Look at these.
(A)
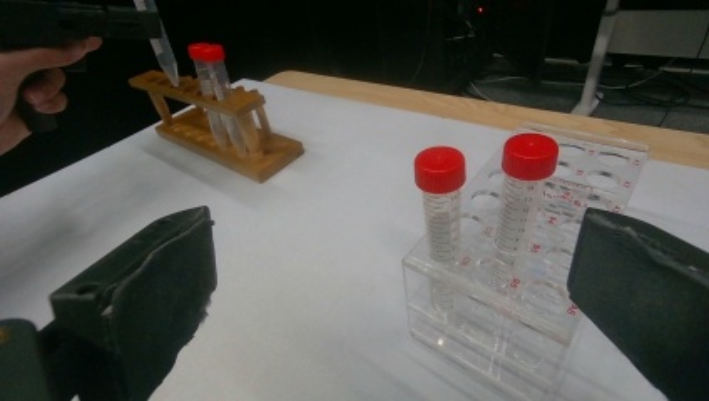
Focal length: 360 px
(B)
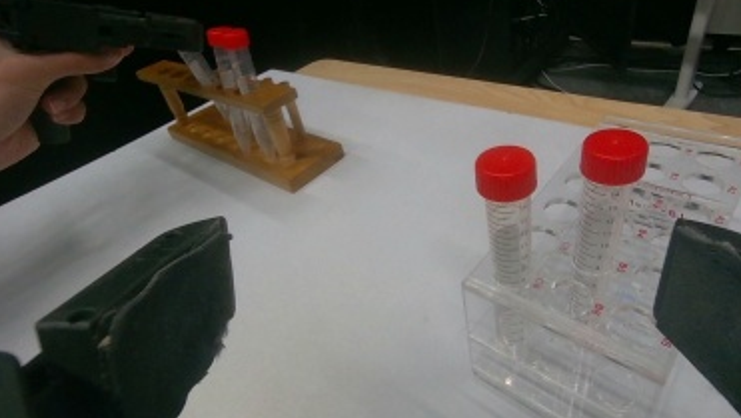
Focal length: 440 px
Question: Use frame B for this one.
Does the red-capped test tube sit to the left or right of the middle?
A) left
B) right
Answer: B)

